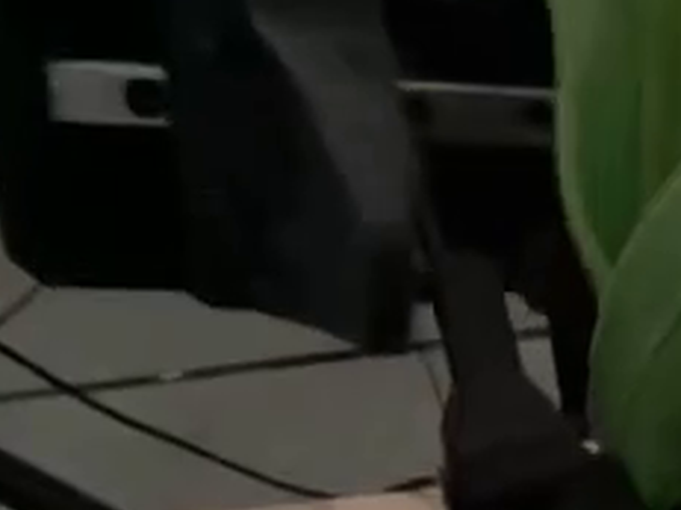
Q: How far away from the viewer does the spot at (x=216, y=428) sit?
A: As far as I can tell, the spot at (x=216, y=428) is 274.9 centimeters from the camera.
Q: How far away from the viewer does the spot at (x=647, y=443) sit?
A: As far as I can tell, the spot at (x=647, y=443) is 9.2 centimeters from the camera.
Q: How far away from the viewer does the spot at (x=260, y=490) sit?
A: As far as I can tell, the spot at (x=260, y=490) is 238.3 centimeters from the camera.
